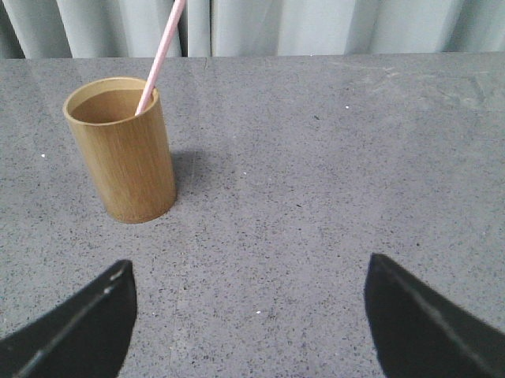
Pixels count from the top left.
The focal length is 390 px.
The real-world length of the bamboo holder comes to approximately 145 millimeters.
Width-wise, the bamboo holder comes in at 78 millimeters.
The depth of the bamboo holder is 336 millimeters.
